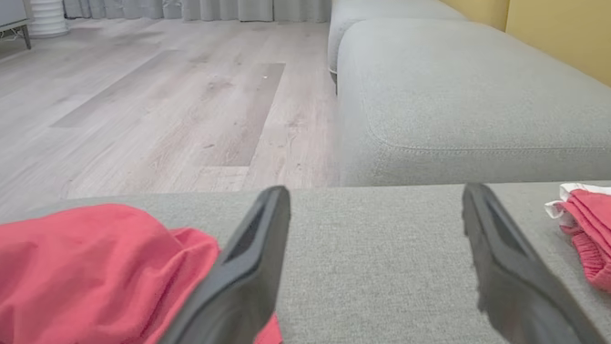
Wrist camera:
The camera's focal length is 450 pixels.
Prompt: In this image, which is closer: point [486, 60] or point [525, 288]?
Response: Point [525, 288].

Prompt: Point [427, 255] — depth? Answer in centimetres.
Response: 33.6 cm.

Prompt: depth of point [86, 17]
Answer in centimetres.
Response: 375.7 cm.

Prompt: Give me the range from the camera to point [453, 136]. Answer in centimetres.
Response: 64.3 cm.

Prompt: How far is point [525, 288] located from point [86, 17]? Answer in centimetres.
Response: 427.1 cm.

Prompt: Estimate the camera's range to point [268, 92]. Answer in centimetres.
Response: 195.8 cm.

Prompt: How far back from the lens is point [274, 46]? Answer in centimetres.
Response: 276.9 cm.

